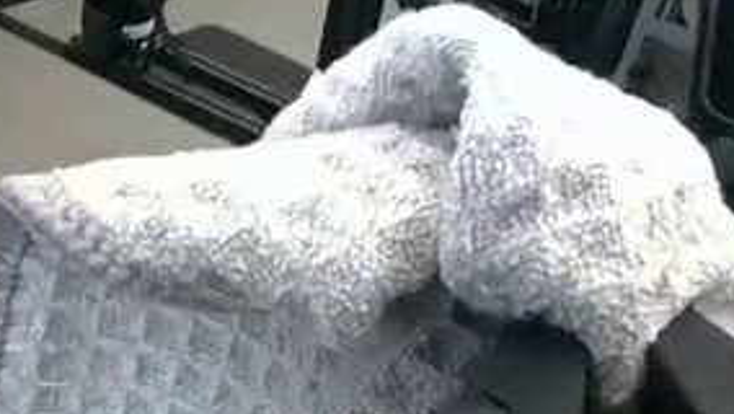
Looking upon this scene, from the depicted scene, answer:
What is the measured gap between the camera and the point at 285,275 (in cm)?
10.5

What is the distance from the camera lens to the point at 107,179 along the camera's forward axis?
114 mm

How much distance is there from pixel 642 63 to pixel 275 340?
300.4cm

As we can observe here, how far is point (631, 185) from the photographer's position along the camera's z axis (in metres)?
0.089

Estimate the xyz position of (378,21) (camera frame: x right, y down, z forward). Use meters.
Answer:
(0.012, -0.152, 0.692)

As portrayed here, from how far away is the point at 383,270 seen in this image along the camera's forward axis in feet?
0.338

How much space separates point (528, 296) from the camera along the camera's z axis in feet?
0.290

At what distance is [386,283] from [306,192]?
1.5 cm

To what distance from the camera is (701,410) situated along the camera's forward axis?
0.068m

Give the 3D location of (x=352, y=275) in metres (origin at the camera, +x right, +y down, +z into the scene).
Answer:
(-0.001, 0.008, 0.103)

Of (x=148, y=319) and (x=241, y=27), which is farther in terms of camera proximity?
(x=241, y=27)

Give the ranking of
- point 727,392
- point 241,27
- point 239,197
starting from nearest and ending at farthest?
point 727,392
point 239,197
point 241,27

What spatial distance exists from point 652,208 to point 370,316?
0.037 m

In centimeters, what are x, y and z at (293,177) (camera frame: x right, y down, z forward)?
(-0.9, -0.4, 11.0)

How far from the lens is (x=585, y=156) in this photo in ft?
0.292

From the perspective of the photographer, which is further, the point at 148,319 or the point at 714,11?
the point at 714,11

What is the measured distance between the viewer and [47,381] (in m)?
0.121

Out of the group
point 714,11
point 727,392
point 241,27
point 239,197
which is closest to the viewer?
point 727,392

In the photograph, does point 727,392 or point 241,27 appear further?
point 241,27

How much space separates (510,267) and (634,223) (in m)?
0.014

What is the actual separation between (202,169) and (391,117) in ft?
0.083

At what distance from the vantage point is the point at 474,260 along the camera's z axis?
0.304 ft

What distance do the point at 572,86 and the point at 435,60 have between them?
19 millimetres
